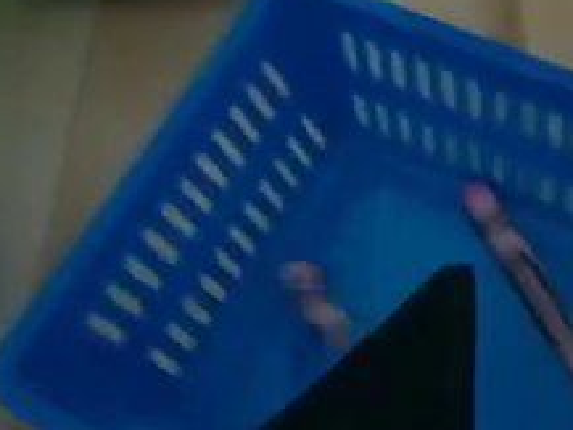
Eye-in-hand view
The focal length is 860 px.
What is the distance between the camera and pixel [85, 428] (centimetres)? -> Somewhere near 17.5cm.
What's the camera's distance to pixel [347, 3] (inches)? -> Roughly 7.9in.
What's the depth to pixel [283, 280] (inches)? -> The camera is 9.2in from pixel [283, 280].
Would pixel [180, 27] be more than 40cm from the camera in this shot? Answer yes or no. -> No
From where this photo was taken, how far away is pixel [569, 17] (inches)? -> 9.7in from the camera.
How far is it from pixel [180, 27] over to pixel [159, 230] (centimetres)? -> My estimate is 10.0cm.
